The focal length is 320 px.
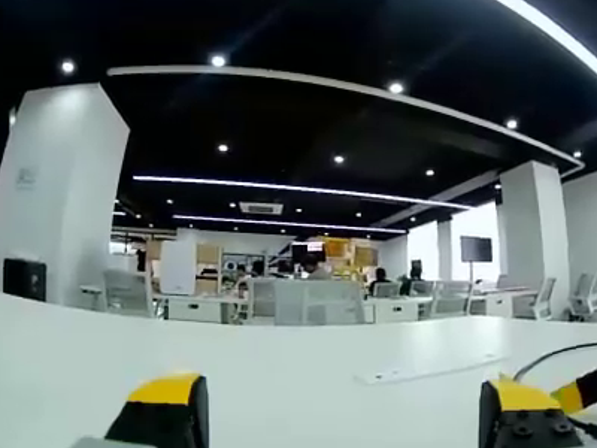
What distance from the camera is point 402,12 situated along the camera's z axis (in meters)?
1.979

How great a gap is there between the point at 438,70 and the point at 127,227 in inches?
224.02

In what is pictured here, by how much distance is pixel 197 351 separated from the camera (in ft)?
1.816

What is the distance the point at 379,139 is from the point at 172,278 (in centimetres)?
311.9

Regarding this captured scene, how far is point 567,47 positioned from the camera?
4.518 ft

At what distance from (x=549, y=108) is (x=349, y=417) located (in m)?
3.990

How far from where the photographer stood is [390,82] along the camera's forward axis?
287.7cm

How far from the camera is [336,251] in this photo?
2.900 m

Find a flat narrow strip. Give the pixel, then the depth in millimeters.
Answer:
[433,371], 423 millimeters

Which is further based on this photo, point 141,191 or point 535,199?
point 141,191

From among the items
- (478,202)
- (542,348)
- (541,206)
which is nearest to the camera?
(542,348)

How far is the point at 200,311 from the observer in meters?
2.160

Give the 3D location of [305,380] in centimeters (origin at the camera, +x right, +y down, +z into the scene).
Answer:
(0.5, 22.9, 42.4)

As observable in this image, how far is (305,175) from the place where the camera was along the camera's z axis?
5.245 metres

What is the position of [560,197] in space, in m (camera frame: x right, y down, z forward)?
(3.747, -0.408, 3.369)

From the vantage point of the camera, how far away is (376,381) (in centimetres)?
40.2

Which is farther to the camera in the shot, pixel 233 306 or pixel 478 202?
pixel 478 202

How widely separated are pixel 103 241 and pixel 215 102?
1.958m
